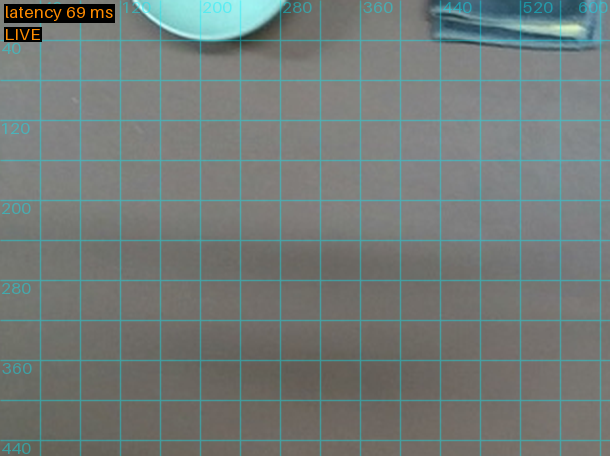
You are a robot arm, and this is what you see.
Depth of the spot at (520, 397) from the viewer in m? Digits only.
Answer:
0.556
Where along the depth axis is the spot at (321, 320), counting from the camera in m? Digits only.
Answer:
0.588
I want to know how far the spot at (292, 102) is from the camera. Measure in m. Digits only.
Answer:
0.584
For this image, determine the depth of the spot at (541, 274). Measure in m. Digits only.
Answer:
0.548
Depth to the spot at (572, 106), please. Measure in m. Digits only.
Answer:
0.538
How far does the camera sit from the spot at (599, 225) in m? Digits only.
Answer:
0.537
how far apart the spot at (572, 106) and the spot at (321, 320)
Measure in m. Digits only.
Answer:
0.253
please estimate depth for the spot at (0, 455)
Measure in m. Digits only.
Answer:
0.655
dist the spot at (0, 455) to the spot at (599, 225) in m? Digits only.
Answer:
0.530
